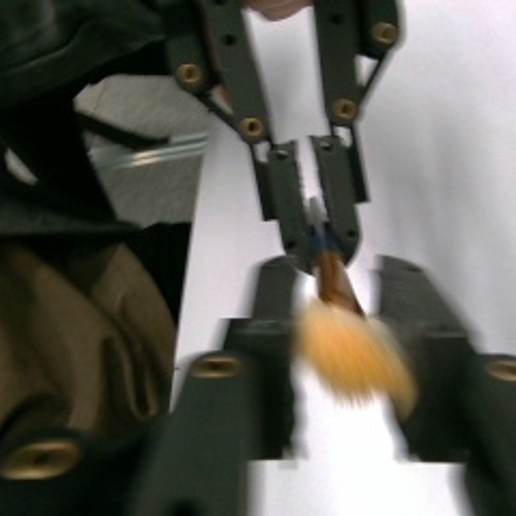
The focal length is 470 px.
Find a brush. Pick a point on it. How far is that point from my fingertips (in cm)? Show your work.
Where the fingertips would meet: at (326, 285), depth ≈ 11.2 cm
Brush: at (349, 349), depth ≈ 8.4 cm
Ahead = object depth - fingertip depth = 8.4 - 11.2 = -2.8 cm
Right of the fingertips ≈ 0.2 cm
Down from the fingertips ≈ 1.0 cm
Distance = √(ahead² + right² + down²) = √((-2.8)² + 0.2² + 1.0²) = 3.0 cm
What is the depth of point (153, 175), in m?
1.261
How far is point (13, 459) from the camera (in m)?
0.059
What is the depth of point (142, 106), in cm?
141.4
